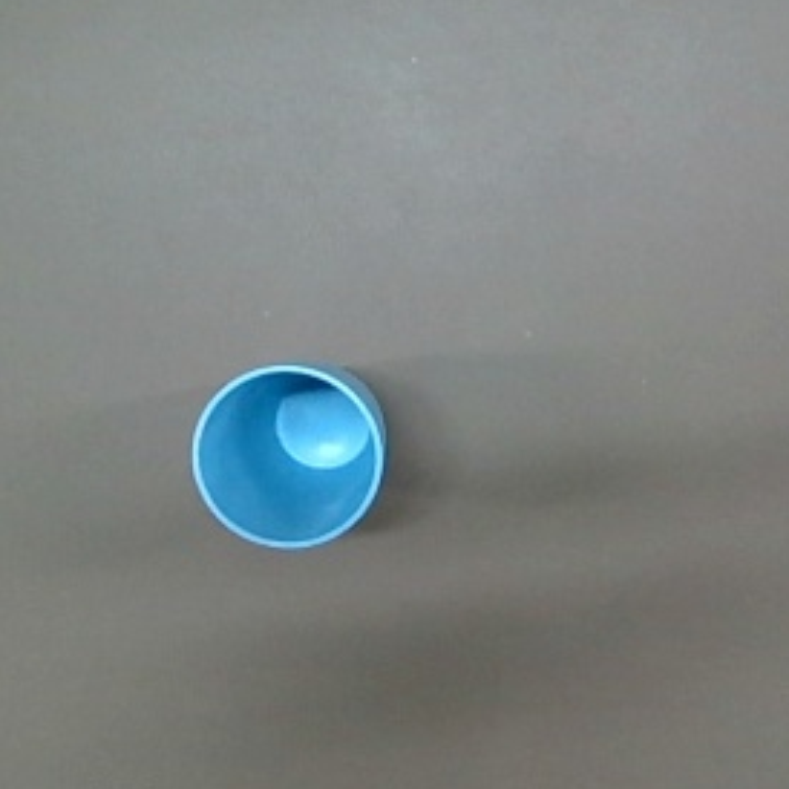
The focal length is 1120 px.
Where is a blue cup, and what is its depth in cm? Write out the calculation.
Location: (292, 436)
Edge pixels: (191, 456), (384, 456)
Apparent span = 384 − 191 = 193 px
Real span ≈ 9.1 cm
Depth = focal length × real span ÷ apparent span = 1120 × 9.1 ÷ 193 = 52.8 cm
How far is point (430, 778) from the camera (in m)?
0.59
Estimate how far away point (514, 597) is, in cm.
58.8
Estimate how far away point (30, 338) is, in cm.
55.1
